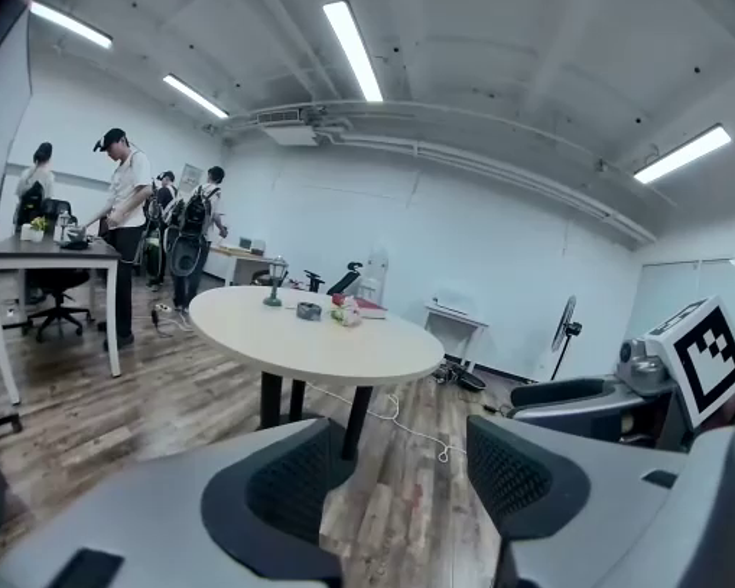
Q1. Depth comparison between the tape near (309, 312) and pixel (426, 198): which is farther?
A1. Pixel (426, 198)

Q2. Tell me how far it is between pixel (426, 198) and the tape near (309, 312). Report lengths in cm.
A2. Around 310.4 centimeters

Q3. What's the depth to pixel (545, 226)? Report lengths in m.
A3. Around 2.692 meters

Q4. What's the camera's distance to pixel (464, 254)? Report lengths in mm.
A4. Around 3054 millimeters

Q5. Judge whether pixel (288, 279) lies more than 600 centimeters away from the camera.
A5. No

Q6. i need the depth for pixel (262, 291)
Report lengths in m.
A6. Around 1.064 meters

